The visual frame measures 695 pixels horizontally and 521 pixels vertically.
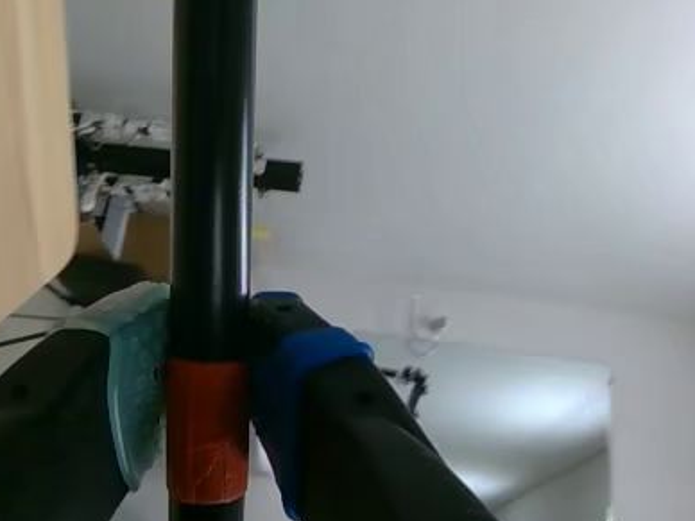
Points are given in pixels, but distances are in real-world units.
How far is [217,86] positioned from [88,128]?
70.65 inches

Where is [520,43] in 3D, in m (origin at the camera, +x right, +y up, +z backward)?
(0.359, 0.454, -1.533)

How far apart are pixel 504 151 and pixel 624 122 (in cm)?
28.5

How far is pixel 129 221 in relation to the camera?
7.258ft

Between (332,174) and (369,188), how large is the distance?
0.386ft

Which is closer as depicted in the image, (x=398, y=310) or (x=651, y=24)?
(x=651, y=24)

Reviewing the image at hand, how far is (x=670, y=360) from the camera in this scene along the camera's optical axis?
2386mm

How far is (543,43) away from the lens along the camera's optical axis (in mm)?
1525

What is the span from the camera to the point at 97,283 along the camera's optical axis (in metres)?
2.13

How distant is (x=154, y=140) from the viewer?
5.806 ft

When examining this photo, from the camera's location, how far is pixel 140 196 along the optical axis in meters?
2.02

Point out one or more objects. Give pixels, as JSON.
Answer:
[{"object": "orange-red band", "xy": [208, 434]}]

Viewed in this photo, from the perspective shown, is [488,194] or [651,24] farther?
[488,194]

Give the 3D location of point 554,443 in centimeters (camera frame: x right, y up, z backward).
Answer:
(67.1, -59.9, -233.0)

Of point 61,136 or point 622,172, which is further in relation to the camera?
point 622,172

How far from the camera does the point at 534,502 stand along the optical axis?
2278 millimetres

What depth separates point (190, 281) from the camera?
11.0cm

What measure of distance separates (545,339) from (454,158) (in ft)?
2.80
